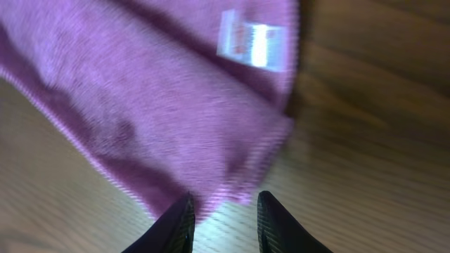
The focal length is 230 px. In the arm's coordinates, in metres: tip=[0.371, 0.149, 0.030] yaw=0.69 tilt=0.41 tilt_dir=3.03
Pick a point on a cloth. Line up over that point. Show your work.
Cloth: pixel (166, 112)
Going straight down, the gripper lands at: (232, 192)
Offset right in the image ≈ -0.038 m
Offset up in the image ≈ 0.038 m
Image right, in the arm's axes = (cos(yaw), sin(yaw)) = (cos(0.69), sin(0.69)) = (0.771, 0.637)
Image up, in the arm's axes = (-sin(yaw), cos(yaw)) = (-0.637, 0.771)
Move = offset right * image right + offset up * image up = -0.038 * (0.771, 0.637) + 0.038 * (-0.637, 0.771) = (-0.054, 0.005) m
Goal = tip + move = (0.371, 0.149) + (-0.054, 0.005) = (0.317, 0.154) m
Distance to move = sqrt((-0.054)^2 + 0.005^2) = 0.054 m
Lined up to begin with (within 0.02 m)? 0.054 >= 0.02, so no
